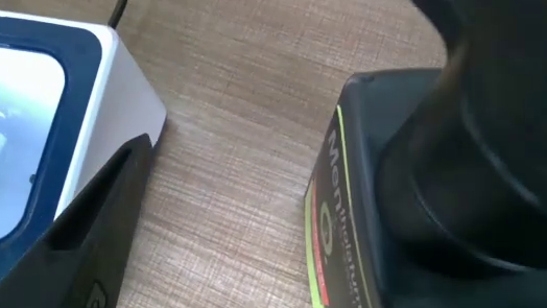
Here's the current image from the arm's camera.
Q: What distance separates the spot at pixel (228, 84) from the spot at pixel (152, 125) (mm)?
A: Around 54 mm, point to point.
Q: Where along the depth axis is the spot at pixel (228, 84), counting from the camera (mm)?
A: 199 mm.
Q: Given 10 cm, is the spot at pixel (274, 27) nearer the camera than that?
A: no
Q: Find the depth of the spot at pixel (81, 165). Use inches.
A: The camera is 4.4 in from the spot at pixel (81, 165).
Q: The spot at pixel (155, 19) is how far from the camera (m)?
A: About 0.210 m from the camera.
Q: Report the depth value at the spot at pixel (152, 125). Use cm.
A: Roughly 16.5 cm.
